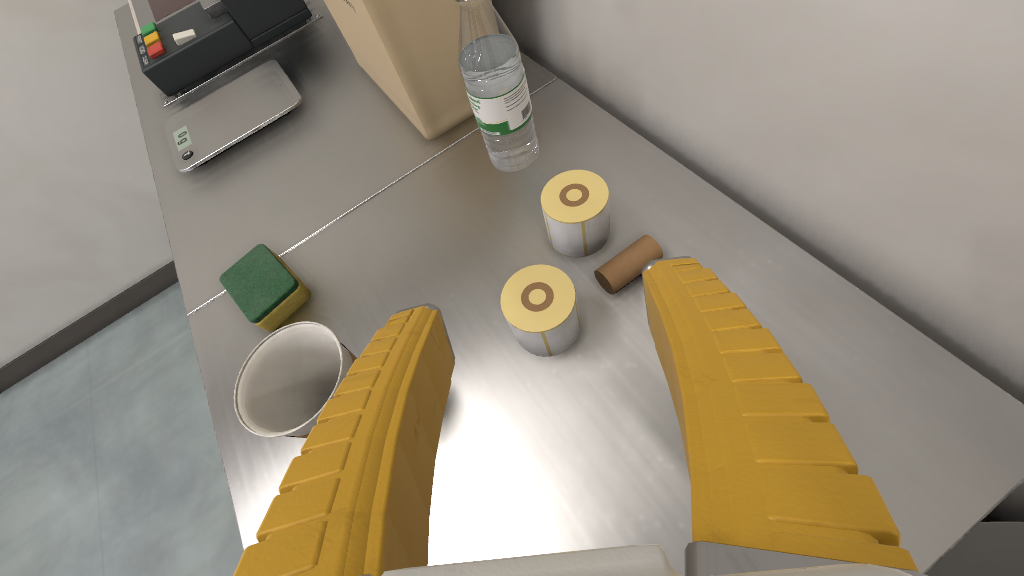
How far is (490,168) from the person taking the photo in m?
0.54

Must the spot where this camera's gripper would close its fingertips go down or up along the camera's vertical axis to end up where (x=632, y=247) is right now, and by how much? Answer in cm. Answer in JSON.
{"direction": "up", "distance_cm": 5.1}

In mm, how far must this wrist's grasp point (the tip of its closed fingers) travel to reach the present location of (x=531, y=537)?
254

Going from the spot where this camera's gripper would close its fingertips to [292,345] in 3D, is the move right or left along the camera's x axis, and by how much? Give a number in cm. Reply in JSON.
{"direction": "left", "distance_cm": 19.9}

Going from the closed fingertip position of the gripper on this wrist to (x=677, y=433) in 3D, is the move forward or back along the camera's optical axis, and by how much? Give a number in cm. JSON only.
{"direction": "forward", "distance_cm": 18.7}

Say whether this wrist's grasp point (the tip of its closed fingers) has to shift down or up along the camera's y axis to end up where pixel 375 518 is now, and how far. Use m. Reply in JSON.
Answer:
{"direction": "down", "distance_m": 0.028}

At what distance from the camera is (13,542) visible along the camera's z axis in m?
1.40

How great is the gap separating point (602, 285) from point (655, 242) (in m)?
0.07

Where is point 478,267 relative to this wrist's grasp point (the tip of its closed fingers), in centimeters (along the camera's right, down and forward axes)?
(-4.9, -3.5, 30.8)

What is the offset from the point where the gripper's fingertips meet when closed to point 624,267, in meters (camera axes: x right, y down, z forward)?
(0.095, -0.032, 0.239)

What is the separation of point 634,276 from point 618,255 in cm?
2.5

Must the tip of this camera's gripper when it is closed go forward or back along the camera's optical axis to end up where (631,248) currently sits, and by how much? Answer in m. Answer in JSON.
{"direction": "forward", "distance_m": 0.247}

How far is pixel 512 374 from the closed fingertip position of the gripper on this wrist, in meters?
0.25

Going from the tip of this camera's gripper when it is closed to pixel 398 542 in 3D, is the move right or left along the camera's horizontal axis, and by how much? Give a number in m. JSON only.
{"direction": "left", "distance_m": 0.033}

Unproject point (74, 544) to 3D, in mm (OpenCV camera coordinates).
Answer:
(-1382, 810, 1352)

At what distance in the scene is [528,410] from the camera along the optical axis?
15.30 inches

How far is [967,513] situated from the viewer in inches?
11.56

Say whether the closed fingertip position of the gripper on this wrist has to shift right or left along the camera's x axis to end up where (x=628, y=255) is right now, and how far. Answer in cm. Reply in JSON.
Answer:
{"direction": "right", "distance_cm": 9.9}

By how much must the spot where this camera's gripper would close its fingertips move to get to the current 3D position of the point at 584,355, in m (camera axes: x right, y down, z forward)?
(0.056, 0.051, 0.235)
